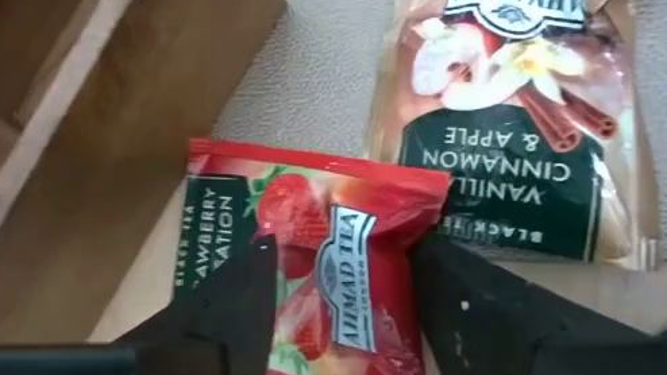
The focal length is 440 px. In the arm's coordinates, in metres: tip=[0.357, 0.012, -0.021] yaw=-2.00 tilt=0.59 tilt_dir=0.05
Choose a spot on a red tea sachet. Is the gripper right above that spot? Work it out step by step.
Red tea sachet: at (317, 278)
Going straight down, the gripper lands at: (341, 243)
Error right in the image ~ -0.001 m
Error up in the image ~ -0.007 m
Image right, in the arm's axes = (cos(yaw), sin(yaw)) = (cos(-2.00), sin(-2.00)) = (-0.416, -0.909)
Image up, in the arm's axes = (-sin(yaw), cos(yaw)) = (0.909, -0.416)
Move = error right * image right + error up * image up = -0.001 * (-0.416, -0.909) + (-0.007) * (0.909, -0.416) = (-0.006, 0.004) m
New position = tip + move = (0.357, 0.012) + (-0.006, 0.004) = (0.351, 0.016) m
Length of the move = sqrt((-0.006)**2 + 0.004**2) = 0.007 m
Lined up (within 0.02 m)? 0.007 < 0.02, so yes
